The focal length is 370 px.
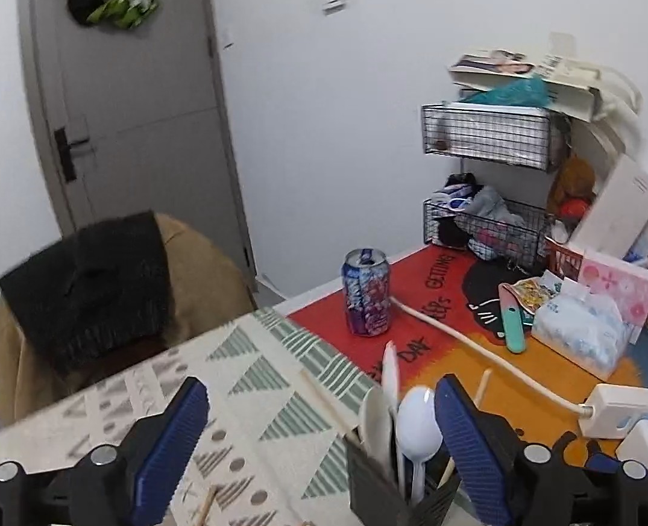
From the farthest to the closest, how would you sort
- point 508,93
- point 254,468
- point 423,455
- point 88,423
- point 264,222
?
point 264,222
point 508,93
point 88,423
point 254,468
point 423,455

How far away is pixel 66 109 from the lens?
45.44 inches

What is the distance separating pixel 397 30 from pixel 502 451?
0.943m

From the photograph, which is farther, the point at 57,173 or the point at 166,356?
the point at 57,173

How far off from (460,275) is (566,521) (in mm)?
623

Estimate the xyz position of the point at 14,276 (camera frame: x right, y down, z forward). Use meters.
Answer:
(-0.524, 0.013, 0.465)

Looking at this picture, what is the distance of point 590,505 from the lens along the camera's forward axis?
58 mm

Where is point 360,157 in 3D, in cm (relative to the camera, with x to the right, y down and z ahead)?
(10.7, -31.3, 106.7)

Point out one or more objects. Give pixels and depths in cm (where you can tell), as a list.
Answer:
- black slotted utensil holder [395,492]: 18.6 cm
- coat [109,308]: 50.5 cm
- white power strip [645,411]
- soda can [368,293]: 47.7 cm
- patterned tablecloth [260,381]: 44.2 cm
- tissue pack [582,332]: 39.2 cm

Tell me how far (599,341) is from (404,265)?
0.391 metres

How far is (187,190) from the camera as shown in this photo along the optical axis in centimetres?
164.7

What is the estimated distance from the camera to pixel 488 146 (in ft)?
1.869

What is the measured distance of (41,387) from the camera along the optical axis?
0.440 meters

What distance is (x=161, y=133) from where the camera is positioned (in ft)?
4.840

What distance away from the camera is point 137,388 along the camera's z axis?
43.9 centimetres

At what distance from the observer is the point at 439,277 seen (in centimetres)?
64.0

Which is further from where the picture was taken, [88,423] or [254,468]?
[88,423]

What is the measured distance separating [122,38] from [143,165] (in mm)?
603
